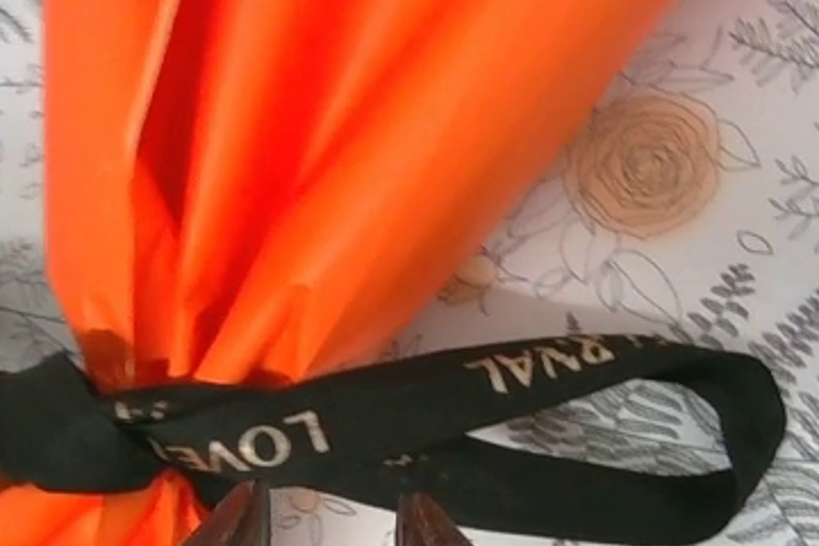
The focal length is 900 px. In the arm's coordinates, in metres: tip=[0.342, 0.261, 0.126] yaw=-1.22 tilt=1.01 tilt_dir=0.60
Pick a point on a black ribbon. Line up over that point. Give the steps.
Black ribbon: at (362, 424)
Spot straight below the gripper: (484, 499)
Error right in the picture ~ -0.018 m
Error up in the picture ~ 0.018 m
Picture right, in the arm's axes = (cos(yaw), sin(yaw)) = (cos(-1.22), sin(-1.22)) = (0.344, -0.939)
Picture up, in the arm's axes = (-sin(yaw), cos(yaw)) = (0.939, 0.344)
Move = error right * picture right + error up * picture up = -0.018 * (0.344, -0.939) + 0.018 * (0.939, 0.344) = (0.011, 0.023) m
New position = tip + move = (0.342, 0.261) + (0.011, 0.023) = (0.353, 0.284) m
Distance to move = sqrt(0.011**2 + 0.023**2) = 0.025 m
Lined up already (within 0.02 m)? 0.025 >= 0.02, so no
